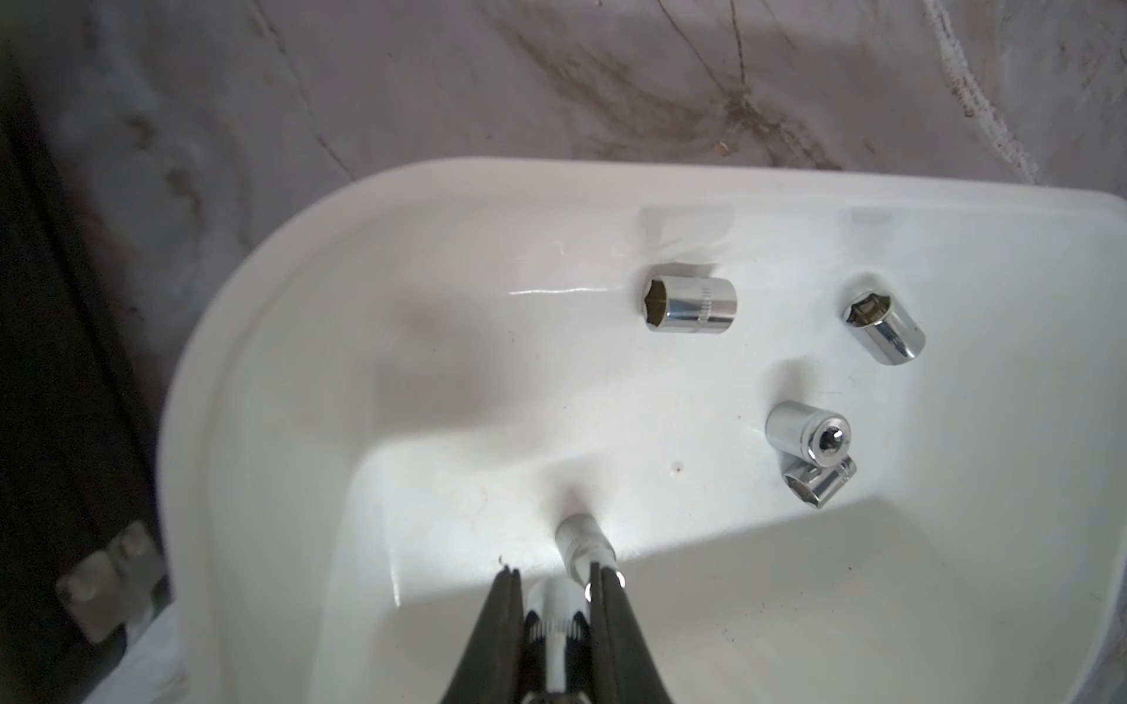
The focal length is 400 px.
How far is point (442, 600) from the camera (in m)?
0.13
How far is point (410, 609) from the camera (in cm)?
13.1
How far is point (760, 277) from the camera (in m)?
0.14
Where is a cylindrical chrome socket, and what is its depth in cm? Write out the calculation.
Location: (687, 304)
Opposite edges: (643, 302), (736, 307)
Size in the image = sqrt((736 - 643)**2 + (307 - 302)**2) = 93 px
Real size ~ 3.0 cm
Depth = focal length * real size / size in the image = 400 * 3.0 / 93 = 12.9 cm
